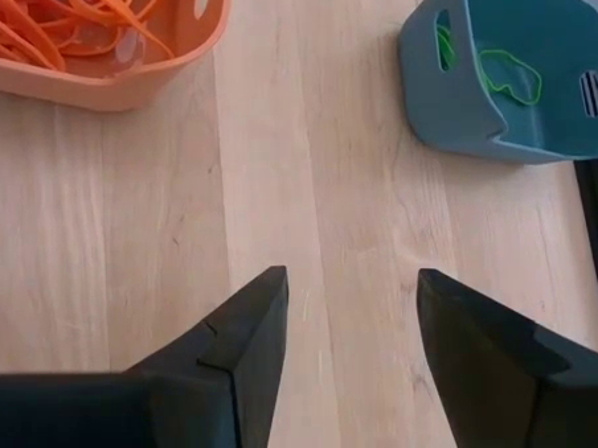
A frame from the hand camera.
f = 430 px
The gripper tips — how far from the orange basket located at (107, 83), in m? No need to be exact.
0.09 meters
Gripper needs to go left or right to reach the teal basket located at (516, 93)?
Right
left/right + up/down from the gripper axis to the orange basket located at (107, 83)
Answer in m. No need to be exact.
Left by 0.07 meters, then up by 0.05 meters
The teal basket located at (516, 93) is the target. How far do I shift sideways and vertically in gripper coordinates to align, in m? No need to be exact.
Right by 0.14 meters, then up by 0.03 meters
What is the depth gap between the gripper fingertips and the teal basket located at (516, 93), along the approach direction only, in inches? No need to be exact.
9 inches
